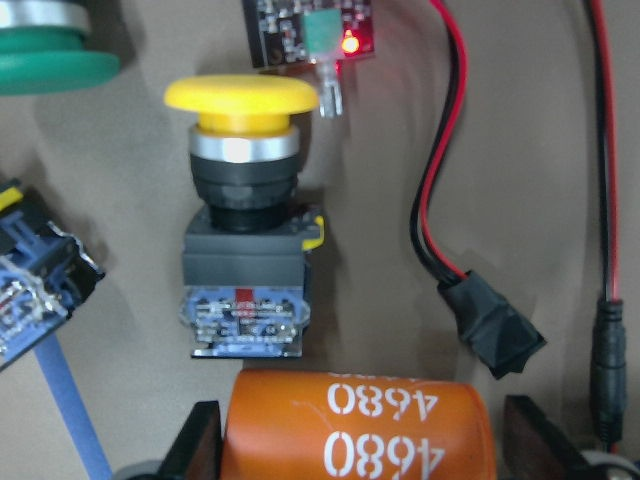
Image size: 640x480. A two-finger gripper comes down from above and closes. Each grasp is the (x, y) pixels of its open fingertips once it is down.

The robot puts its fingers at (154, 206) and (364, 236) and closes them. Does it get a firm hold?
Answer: Yes

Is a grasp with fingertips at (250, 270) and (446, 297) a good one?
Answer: No

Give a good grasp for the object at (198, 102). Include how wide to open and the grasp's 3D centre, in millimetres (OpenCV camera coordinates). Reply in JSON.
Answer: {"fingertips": [[163, 210], [357, 216]], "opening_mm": 60, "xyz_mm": [-19, -9, 143]}

